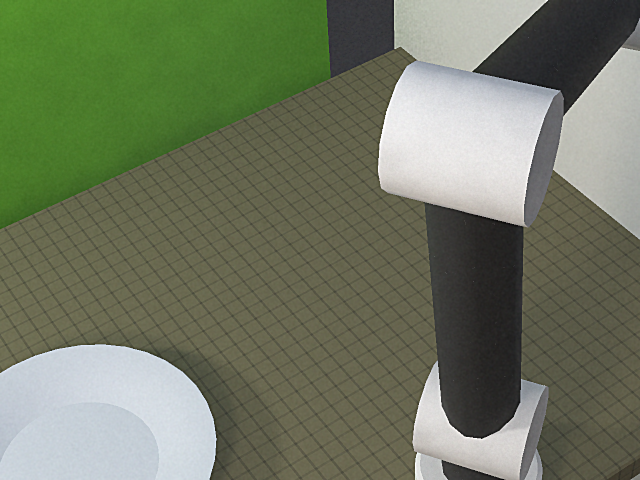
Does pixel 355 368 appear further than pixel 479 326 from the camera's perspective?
Yes

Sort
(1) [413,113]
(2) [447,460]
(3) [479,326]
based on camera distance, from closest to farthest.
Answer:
1. (1) [413,113]
2. (3) [479,326]
3. (2) [447,460]

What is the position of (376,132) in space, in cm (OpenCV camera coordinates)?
(6.1, -11.5, 138.8)

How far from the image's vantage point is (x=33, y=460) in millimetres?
1102

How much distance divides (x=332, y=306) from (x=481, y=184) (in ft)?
1.736

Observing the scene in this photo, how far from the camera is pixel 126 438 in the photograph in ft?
3.654

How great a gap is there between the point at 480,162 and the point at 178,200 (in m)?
0.676

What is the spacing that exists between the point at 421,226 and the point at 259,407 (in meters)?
0.267

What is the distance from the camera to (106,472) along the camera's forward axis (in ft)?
3.575

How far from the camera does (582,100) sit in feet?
4.057

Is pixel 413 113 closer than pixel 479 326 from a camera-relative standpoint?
Yes

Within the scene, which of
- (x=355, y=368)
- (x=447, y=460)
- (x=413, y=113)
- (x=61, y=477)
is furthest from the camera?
(x=355, y=368)

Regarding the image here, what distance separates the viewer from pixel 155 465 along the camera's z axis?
1092 mm

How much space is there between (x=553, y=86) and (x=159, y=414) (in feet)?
1.683

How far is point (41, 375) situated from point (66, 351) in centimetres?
3.1

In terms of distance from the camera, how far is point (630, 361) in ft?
3.773

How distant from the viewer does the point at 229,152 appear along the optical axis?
54.23 inches

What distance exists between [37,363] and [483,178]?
0.589m

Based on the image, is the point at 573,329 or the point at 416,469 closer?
the point at 416,469

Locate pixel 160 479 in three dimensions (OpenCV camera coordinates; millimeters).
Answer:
(-133, 200, 1080)

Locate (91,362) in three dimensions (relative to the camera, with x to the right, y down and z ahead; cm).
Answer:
(-20.4, 10.9, 115.9)

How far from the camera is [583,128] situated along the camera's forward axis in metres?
1.255

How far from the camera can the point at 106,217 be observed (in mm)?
1316
